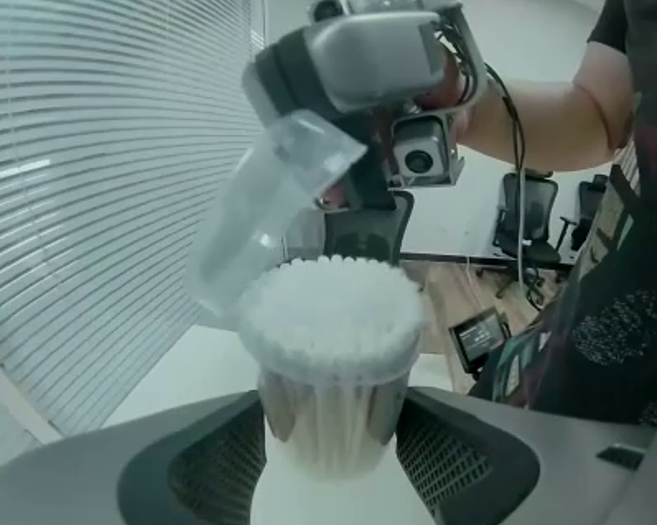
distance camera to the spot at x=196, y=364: 0.452 metres.
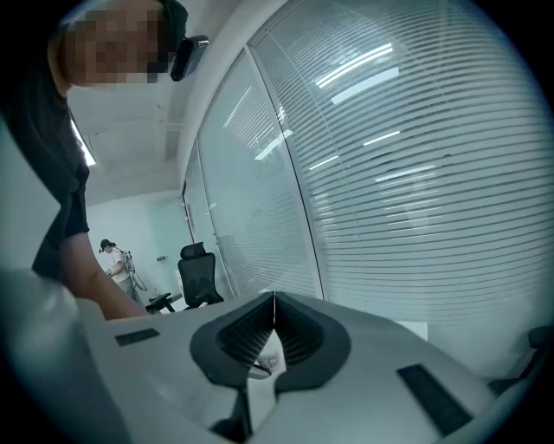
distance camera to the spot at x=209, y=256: 1.289 metres.
